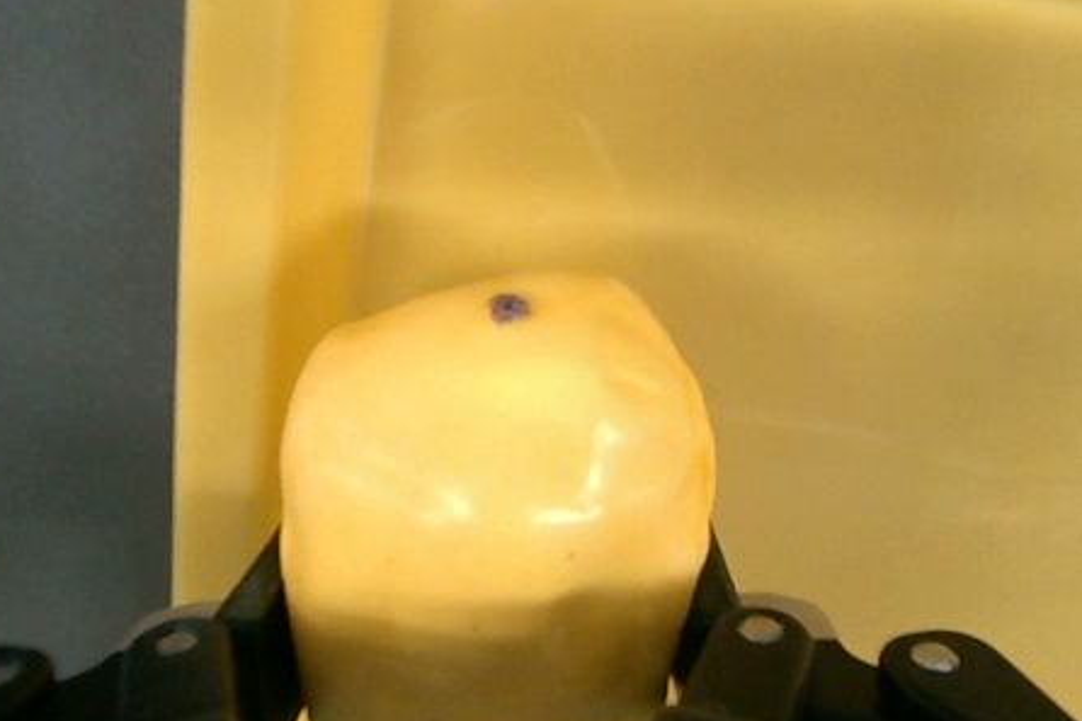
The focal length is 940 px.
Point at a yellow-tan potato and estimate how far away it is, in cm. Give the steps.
Position in the image: (496, 479)
Edges: (280, 540), (709, 540)
Apparent span = 709 - 280 = 429 px
Real span ~ 5.7 cm
Distance = focal length * real span / apparent span = 940 * 5.7 / 429 = 12.5 cm
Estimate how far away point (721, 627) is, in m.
0.115
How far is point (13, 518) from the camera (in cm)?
19.3
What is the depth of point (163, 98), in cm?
16.4
